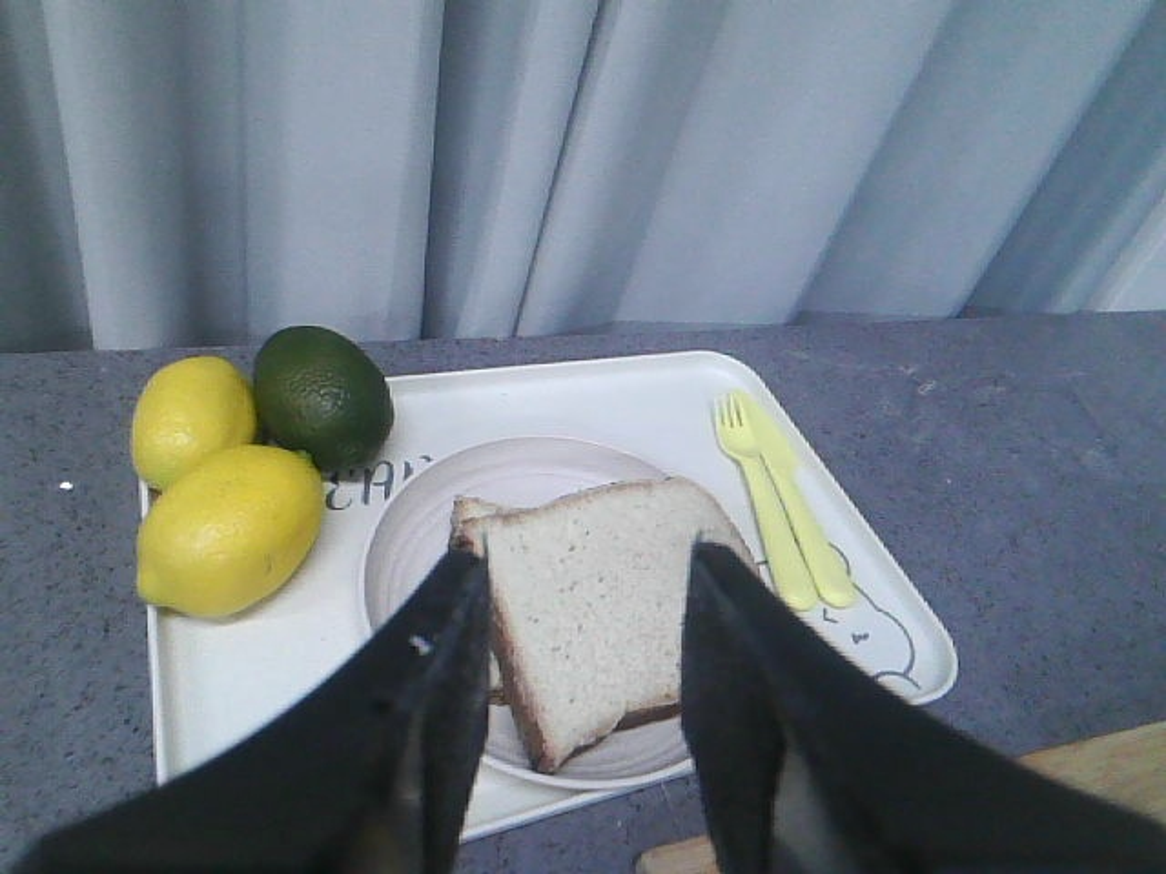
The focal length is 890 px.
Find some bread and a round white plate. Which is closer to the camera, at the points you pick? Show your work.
Bread: at (589, 565), depth ≈ 40.6 cm
Round white plate: at (523, 472), depth ≈ 51.7 cm
Comparison: 40.6 < 51.7
Closer to the camera: bread
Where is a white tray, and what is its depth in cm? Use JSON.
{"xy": [232, 674], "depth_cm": 38.7}
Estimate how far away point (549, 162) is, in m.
0.515
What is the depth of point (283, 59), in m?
0.443
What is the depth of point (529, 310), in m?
0.594
